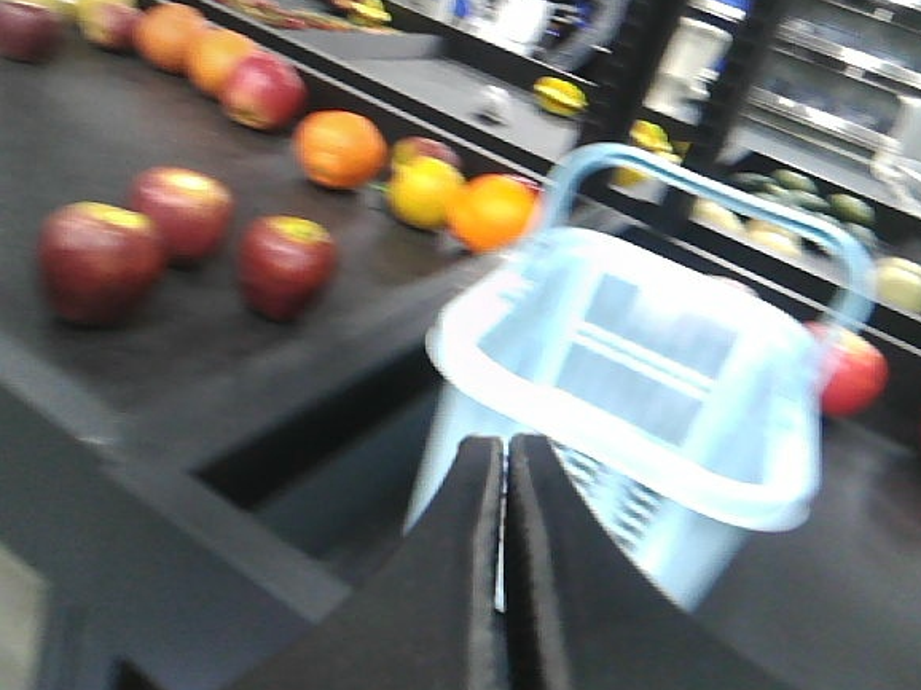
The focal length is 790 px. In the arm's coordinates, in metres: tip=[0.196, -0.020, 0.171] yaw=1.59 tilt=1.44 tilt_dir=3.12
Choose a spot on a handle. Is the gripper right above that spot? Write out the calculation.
Handle: at (566, 187)
Spot straight below the gripper: below the image
Error right in the image ≈ 0.072 m
Error up in the image ≈ 0.385 m
Image right, in the arm's axes = (cos(yaw), sin(yaw)) = (cos(1.59), sin(1.59)) = (-0.019, 1.000)
Image up, in the arm's axes = (-sin(yaw), cos(yaw)) = (-1.000, -0.019)
Move = error right × image right + error up × image up = 0.072 × (-0.019, 1.000) + 0.385 × (-1.000, -0.019) = (-0.386, 0.065) m
Target = tip + move = (0.196, -0.020) + (-0.386, 0.065) = (-0.190, 0.045) m
Length of the move = √((-0.386)² + 0.065²) = 0.391 m
Lined up (within 0.02 m)? 0.391 ≥ 0.02, so no
